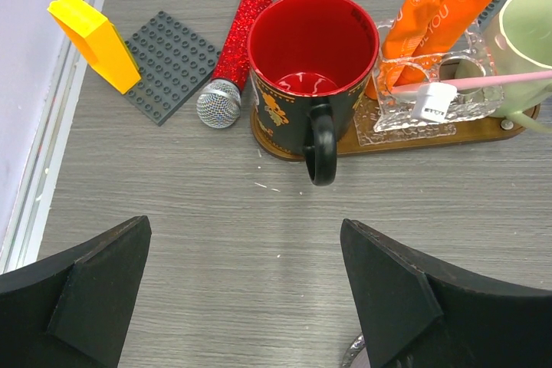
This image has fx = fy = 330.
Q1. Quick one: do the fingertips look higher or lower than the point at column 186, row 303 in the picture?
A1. higher

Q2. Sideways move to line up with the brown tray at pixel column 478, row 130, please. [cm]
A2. right 24.3 cm

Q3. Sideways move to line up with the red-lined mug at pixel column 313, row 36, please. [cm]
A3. right 6.5 cm

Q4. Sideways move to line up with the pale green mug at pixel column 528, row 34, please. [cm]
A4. right 27.6 cm

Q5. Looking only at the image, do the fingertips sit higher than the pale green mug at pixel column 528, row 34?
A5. no

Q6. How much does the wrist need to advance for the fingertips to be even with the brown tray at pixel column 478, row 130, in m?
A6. 0.181 m

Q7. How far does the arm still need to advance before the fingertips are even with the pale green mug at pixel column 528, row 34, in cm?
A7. 23.5 cm

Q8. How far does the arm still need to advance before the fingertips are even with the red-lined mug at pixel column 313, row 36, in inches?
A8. 9.0 in

